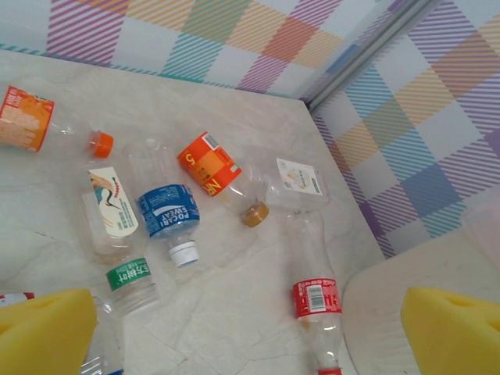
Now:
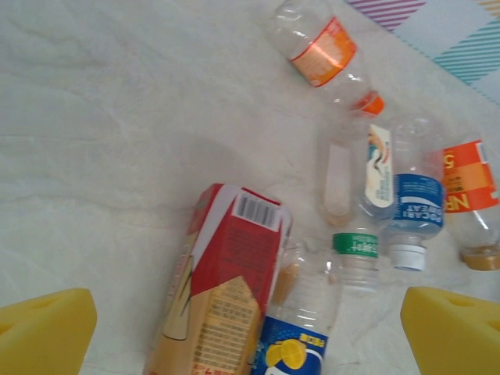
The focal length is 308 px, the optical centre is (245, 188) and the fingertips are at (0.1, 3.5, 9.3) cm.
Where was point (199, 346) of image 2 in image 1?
out of view
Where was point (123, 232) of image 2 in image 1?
out of view
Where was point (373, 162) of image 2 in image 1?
[105, 201]
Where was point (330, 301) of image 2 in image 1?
[109, 341]
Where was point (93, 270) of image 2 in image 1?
out of view
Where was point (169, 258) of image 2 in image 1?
out of view
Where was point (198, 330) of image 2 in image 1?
out of view
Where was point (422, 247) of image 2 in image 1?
[190, 241]
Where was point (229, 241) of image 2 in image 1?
out of view
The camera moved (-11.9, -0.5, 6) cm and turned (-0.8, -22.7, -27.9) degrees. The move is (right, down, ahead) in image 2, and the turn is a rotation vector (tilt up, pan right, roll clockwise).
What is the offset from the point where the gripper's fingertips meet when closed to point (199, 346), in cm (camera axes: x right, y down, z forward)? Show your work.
Same point in image 1: out of view, so can't triangulate
Depth by eye ~ 17.5 cm
Right of the camera = (x - centre x) * depth / focal length = (199 - 245) * 17.5 / 308 = -2.6 cm
Down from the camera = (y - centre y) * depth / focal length = (346 - 188) * 17.5 / 308 = 9.0 cm
From the fingertips = (right, down, depth) - fingertips = (-2.6, 9.0, 17.5) - (0.1, 3.5, 9.3) = (-2.7, 5.5, 8.2) cm
Between the fingers? no
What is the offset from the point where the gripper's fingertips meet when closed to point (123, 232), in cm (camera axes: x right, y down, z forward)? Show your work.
Same point in image 1: out of view, so can't triangulate
Depth by eye ~ 23.1 cm
Right of the camera ~ -9.3 cm
Down from the camera ~ 3.3 cm
From the fingertips = (right, down, depth) - fingertips = (-9.3, 3.3, 23.1) - (0.1, 3.5, 9.3) = (-9.4, -0.2, 13.8) cm
Between the fingers? no
